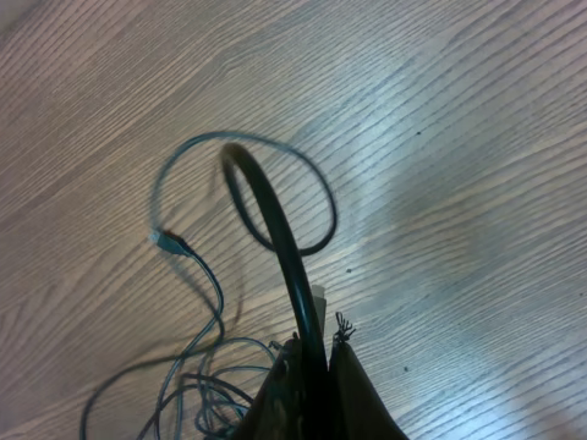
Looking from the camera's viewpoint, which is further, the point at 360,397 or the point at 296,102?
the point at 296,102

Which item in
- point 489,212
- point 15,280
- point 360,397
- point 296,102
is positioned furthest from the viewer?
point 15,280

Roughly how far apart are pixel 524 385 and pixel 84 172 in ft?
1.591

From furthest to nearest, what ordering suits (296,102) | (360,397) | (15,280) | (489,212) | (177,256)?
(15,280) → (177,256) → (296,102) → (489,212) → (360,397)

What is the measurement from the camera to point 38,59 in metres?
0.439

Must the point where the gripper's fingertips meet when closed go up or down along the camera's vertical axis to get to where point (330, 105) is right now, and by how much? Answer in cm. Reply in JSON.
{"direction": "up", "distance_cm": 13.9}

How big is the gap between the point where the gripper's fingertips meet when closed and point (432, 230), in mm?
281

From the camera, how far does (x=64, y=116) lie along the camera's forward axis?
43.9cm

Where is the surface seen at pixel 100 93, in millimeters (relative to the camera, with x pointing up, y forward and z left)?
(130, 424, 197)

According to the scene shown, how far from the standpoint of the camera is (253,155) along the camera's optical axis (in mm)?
387

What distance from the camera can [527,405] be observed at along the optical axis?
34.4cm

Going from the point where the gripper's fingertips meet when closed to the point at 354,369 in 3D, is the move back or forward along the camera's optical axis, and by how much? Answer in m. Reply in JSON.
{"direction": "back", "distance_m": 0.019}

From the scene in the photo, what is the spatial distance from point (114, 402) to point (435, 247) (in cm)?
39.4

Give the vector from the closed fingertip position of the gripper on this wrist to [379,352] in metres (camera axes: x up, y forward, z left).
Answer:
(-0.093, 0.281, -0.075)

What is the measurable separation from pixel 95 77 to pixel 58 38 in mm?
60

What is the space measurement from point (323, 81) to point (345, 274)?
180mm

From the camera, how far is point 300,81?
366 millimetres

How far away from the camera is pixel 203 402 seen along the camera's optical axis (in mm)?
434

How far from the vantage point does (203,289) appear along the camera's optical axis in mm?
418

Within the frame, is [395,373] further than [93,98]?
No

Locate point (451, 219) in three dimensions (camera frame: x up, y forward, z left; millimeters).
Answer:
(1, 343, -142)

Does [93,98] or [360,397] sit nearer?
[360,397]

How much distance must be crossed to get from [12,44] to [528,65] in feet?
1.689

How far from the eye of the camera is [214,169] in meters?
0.399

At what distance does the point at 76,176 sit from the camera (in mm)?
444

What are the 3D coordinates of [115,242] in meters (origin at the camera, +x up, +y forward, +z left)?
(-0.024, 0.440, 0.188)

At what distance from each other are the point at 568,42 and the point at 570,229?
0.508 ft
